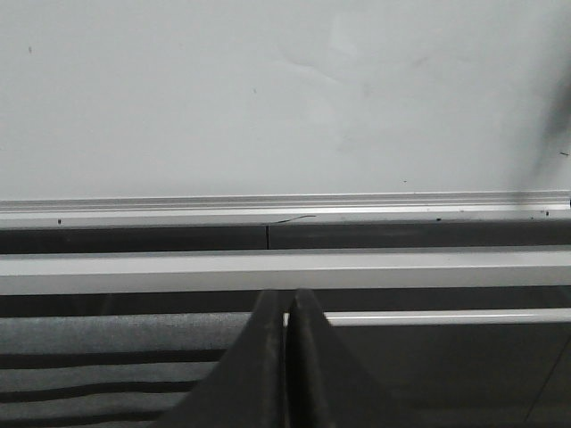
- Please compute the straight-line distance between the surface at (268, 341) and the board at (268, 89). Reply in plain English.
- Close to 15.3 cm.
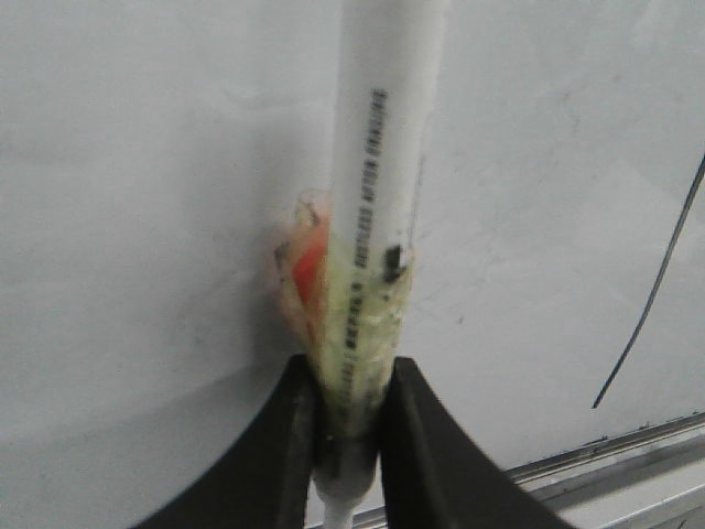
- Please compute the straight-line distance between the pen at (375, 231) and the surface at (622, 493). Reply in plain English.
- Close to 25.2 cm.
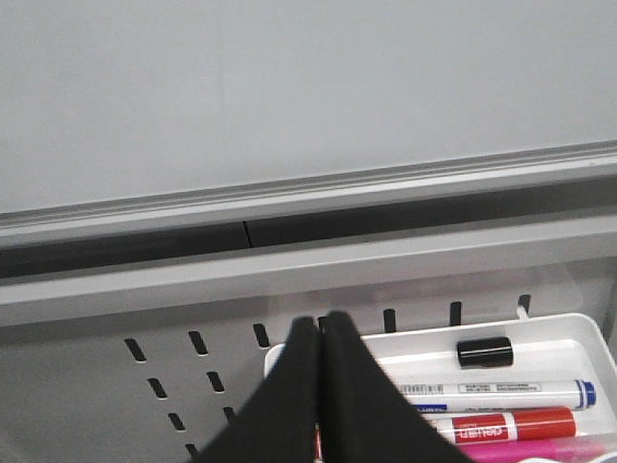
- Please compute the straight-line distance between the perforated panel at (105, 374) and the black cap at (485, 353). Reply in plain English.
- Close to 24.3 cm.
